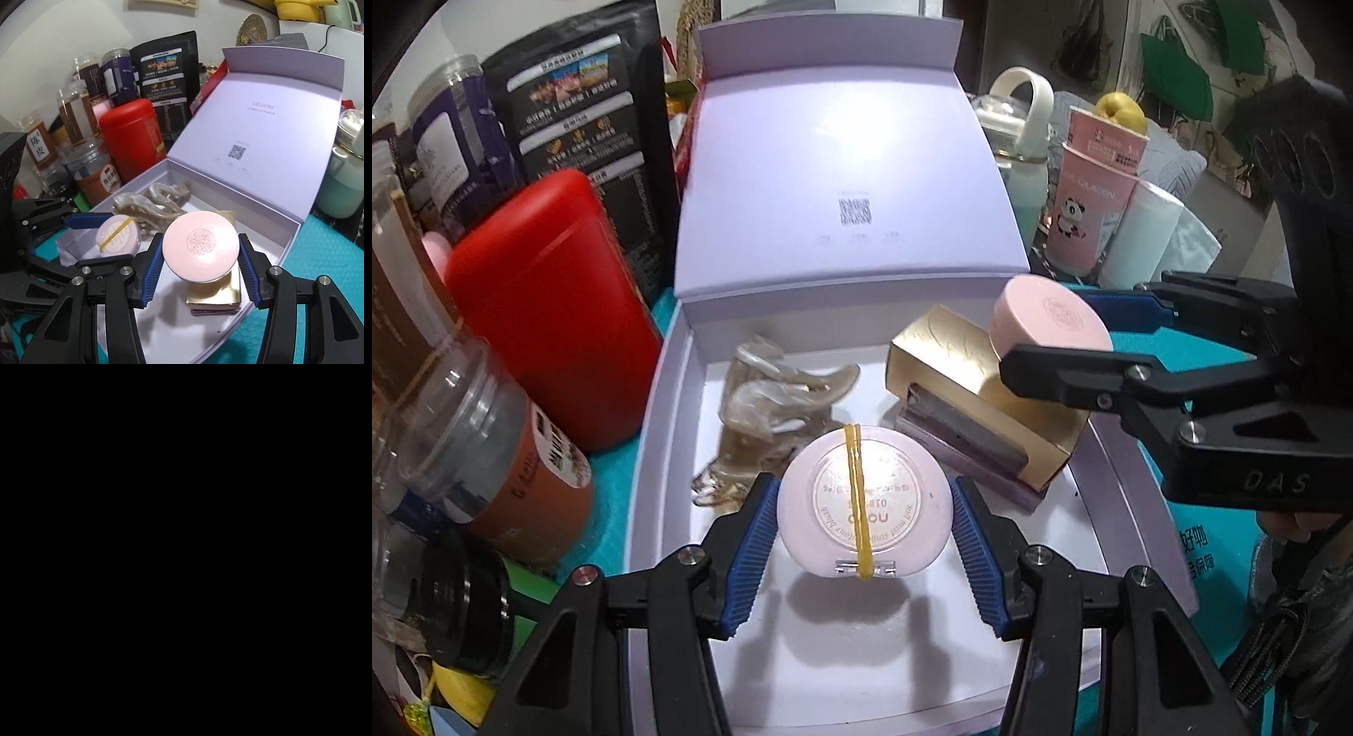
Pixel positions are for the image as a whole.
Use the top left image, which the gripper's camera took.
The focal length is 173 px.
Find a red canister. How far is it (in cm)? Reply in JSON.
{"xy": [132, 137], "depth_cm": 24.5}
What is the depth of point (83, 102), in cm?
19.7
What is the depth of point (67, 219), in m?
0.136
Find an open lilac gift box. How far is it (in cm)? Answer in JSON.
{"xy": [285, 238], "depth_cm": 18.0}
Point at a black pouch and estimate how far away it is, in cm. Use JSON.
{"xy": [168, 78], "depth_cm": 27.0}
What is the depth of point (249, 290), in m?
0.077
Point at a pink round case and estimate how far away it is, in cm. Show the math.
Pixel: (200, 246)
Opposite edges: (162, 247), (239, 247)
Apparent size = 239 - 162 = 77 px
True size ≈ 4.8 cm
Depth = focal length × true size / apparent size = 173 × 4.8 / 77 = 10.8 cm
